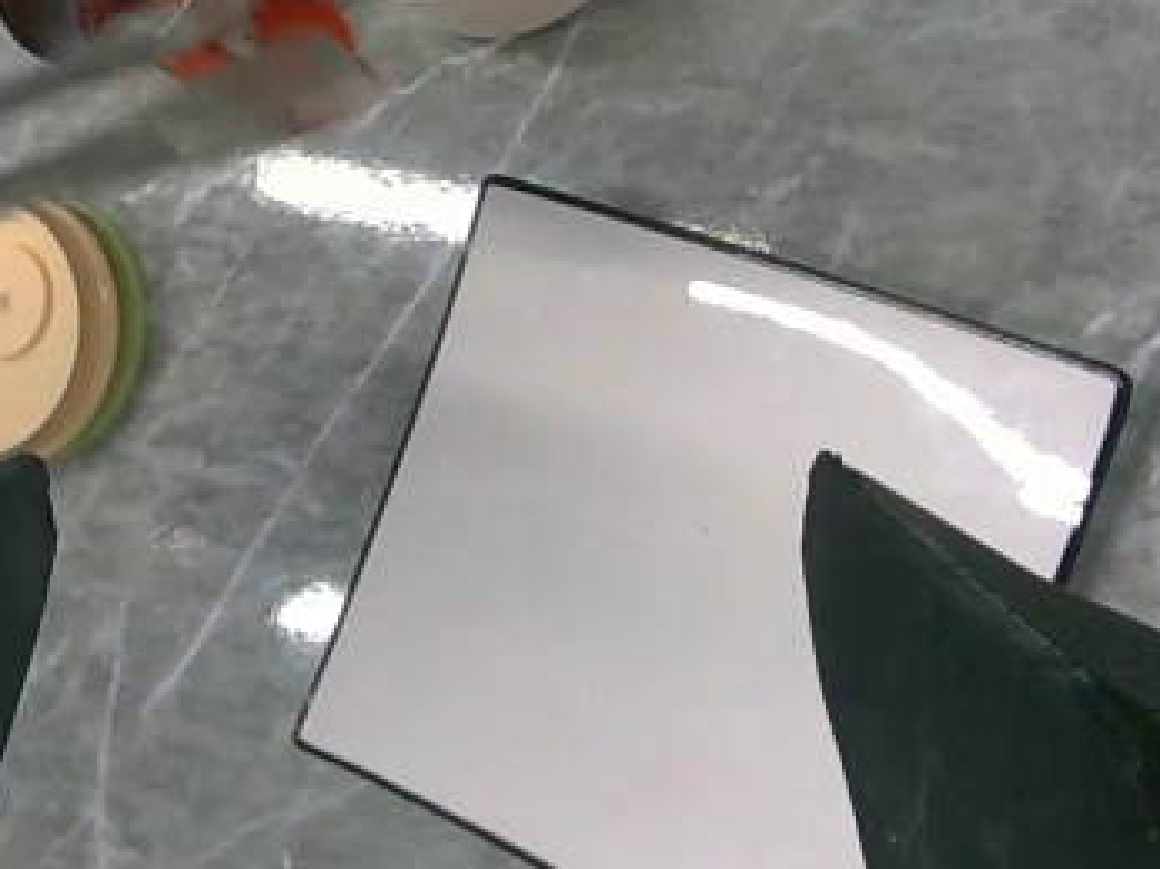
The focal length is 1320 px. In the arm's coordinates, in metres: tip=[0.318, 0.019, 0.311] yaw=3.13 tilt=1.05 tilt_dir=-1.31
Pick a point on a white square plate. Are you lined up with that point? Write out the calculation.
White square plate: at (707, 593)
Spot straight below the gripper: (860, 486)
Offset right in the picture ≈ -0.048 m
Offset up in the picture ≈ -0.035 m
Picture right, in the arm's axes = (cos(yaw), sin(yaw)) = (cos(3.13), sin(3.13)) = (-1.000, 0.012)
Picture up, in the arm's axes = (-sin(yaw), cos(yaw)) = (-0.012, -1.000)
Move = offset right · picture right + offset up · picture up = -0.048 · (-1.000, 0.012) + (-0.035) · (-0.012, -1.000) = (0.048, 0.034) m
Goal = tip + move = (0.318, 0.019) + (0.048, 0.034) = (0.366, 0.053) m
Distance to move = √(0.048² + 0.034²) = 0.059 m
Lined up (within 0.02 m)? 0.059 ≥ 0.02, so no
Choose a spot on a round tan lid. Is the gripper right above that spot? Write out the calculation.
Round tan lid: at (18, 325)
Spot straight below the gripper: (860, 486)
Offset right in the picture ≈ -0.327 m
Offset up in the picture ≈ 0.063 m
Picture right, in the arm's axes = (cos(yaw), sin(yaw)) = (cos(3.13), sin(3.13)) = (-1.000, 0.012)
Picture up, in the arm's axes = (-sin(yaw), cos(yaw)) = (-0.012, -1.000)
Move = offset right · picture right + offset up · picture up = -0.327 · (-1.000, 0.012) + 0.063 · (-0.012, -1.000) = (0.326, -0.067) m
Goal = tip + move = (0.318, 0.019) + (0.326, -0.067) = (0.644, -0.048) m
Distance to move = √(0.326² + (-0.067)²) = 0.333 m
Lined up (within 0.02 m)? 0.333 ≥ 0.02, so no
